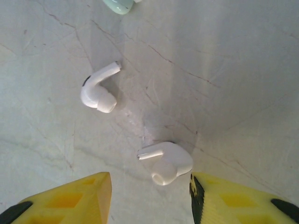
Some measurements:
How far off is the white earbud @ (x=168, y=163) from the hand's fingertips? About 0.013 m.
